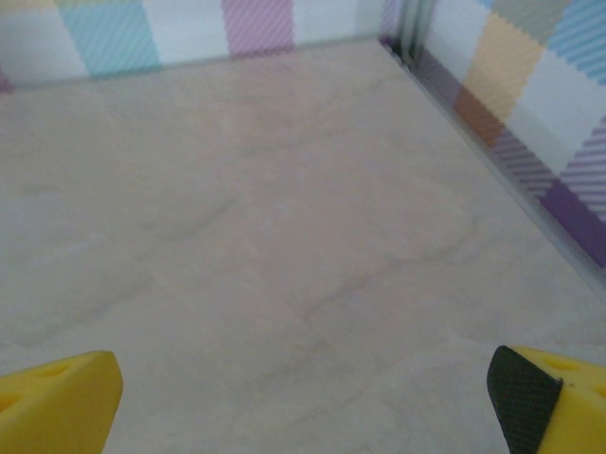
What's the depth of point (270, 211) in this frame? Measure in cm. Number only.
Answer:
31.9
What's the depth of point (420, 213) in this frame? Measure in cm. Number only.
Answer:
31.6
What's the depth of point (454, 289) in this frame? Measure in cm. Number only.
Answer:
27.1
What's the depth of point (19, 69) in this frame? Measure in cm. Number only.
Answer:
43.2
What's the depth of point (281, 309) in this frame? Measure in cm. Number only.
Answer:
26.2
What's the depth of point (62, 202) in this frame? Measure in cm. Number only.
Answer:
32.7
